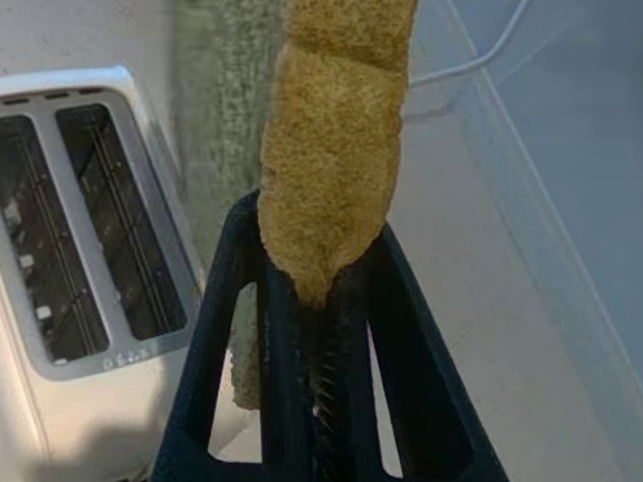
So is the toaster @ [48, 295] further from the camera than 85 centimetres, would you say? Write 1 for yes and 0 for no.
=> 0
How much distance separates the camera from the point at [482, 151]? No need to be exact. Spell it out.
=> Eighty centimetres.
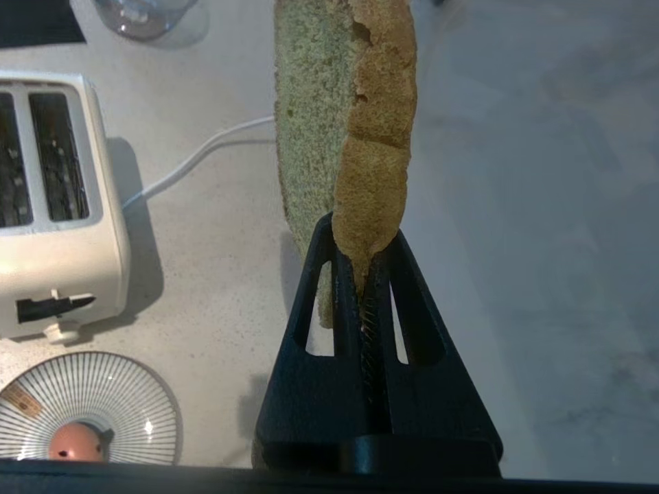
So is the point at [102, 251] further from the camera than 85 centimetres, would you say? Write 1 for yes and 0 for no.
=> 0
How much distance separates the camera from the point at [259, 168]? No need to be exact. Spell it out.
=> Sixty-nine centimetres.
